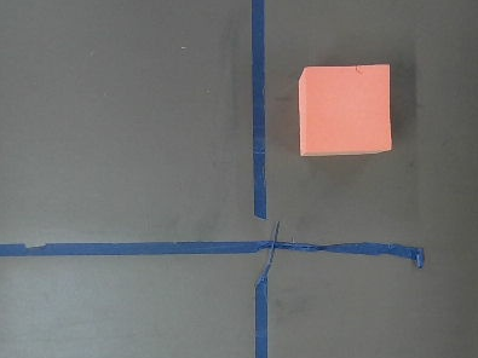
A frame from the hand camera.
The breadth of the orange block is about 6.3 cm.
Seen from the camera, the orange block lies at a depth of 39.7 cm.
